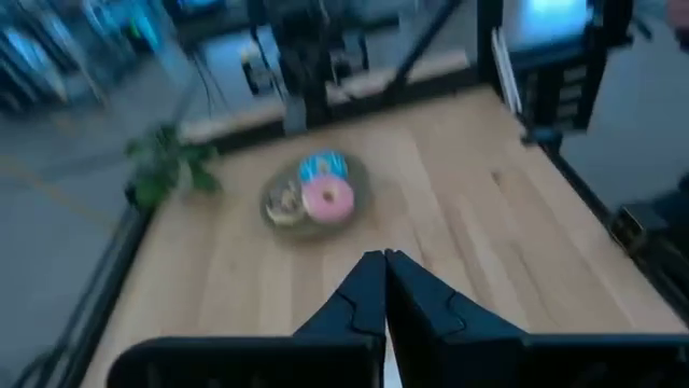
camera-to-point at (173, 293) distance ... 53.0cm.
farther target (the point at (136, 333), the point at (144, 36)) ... The point at (144, 36).
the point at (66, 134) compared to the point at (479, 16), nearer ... The point at (479, 16).
